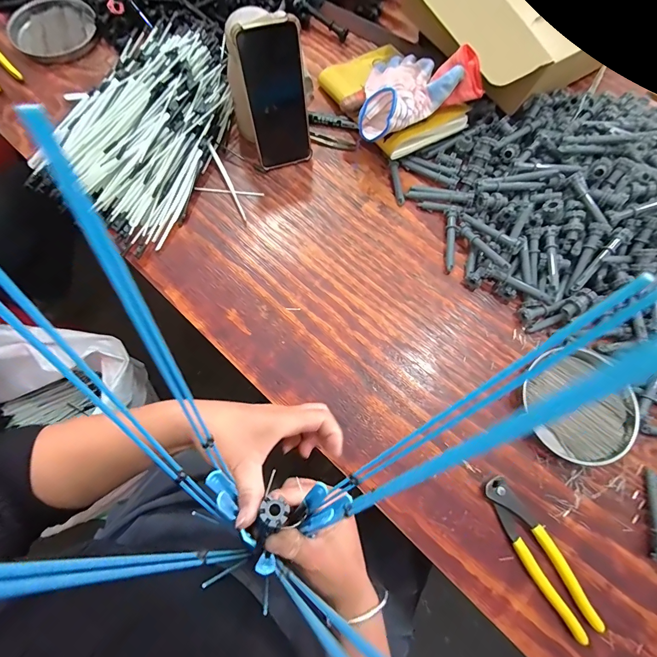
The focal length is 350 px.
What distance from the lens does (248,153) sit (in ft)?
1.744

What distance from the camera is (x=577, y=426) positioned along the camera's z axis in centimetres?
41.3

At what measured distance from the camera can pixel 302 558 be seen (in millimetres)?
273

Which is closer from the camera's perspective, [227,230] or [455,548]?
[455,548]

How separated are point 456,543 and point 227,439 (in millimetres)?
279

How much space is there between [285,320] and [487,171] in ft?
1.197

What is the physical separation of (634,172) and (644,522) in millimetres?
433

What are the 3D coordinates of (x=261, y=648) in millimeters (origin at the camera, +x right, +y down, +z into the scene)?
(-49, 232, 257)

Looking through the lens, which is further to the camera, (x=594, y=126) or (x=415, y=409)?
(x=594, y=126)

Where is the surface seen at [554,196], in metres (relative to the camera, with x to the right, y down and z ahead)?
(0.308, -0.180, 0.482)

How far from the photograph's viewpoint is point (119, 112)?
467 mm

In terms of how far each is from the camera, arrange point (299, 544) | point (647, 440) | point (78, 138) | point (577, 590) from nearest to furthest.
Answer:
point (299, 544), point (577, 590), point (647, 440), point (78, 138)

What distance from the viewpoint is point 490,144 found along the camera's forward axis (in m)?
0.505

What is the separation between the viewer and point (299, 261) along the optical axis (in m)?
0.480

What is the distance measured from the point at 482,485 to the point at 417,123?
0.472 metres

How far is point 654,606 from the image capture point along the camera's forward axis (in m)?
0.376

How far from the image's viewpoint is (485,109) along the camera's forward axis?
53.9 cm

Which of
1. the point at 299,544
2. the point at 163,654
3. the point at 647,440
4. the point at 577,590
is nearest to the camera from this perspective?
the point at 163,654

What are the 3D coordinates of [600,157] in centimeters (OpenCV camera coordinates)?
(37.6, -23.6, 48.8)

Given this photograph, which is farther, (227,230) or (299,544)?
(227,230)

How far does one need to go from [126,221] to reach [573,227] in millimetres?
583

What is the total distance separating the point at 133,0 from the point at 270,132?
37.6 cm

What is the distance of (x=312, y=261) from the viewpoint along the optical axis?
1.576 feet
